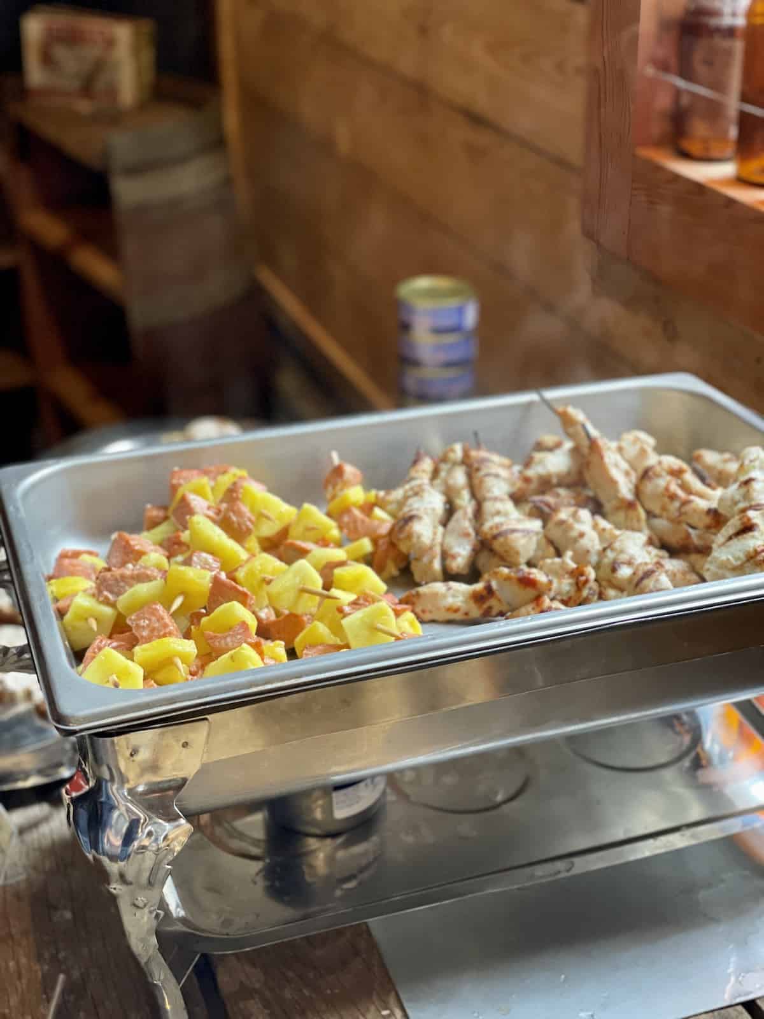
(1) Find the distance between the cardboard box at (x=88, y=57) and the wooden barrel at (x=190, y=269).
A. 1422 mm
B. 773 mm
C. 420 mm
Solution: C.
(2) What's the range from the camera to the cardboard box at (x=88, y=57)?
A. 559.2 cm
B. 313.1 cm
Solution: B.
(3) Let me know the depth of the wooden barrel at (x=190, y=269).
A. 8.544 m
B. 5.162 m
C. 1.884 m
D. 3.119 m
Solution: D.
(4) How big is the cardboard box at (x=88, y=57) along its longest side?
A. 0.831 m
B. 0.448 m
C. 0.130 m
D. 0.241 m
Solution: D.
